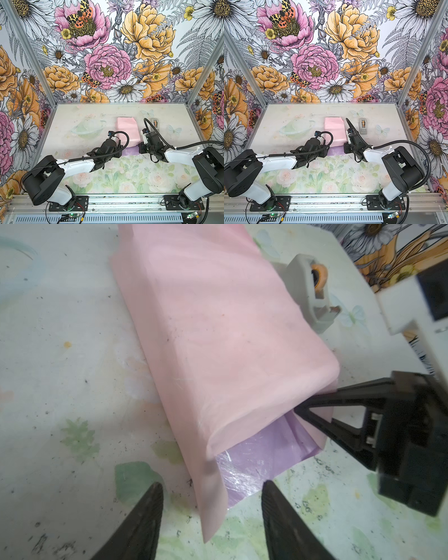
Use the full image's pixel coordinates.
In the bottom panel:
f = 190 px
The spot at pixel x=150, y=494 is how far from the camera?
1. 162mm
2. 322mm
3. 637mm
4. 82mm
4
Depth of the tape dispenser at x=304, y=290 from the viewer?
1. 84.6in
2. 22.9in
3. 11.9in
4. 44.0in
3
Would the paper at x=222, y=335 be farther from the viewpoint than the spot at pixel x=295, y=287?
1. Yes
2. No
2
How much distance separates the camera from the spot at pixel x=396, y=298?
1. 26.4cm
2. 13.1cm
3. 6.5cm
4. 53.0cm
2
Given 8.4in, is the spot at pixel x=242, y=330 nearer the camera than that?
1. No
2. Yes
2
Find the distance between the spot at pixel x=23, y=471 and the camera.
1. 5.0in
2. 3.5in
1
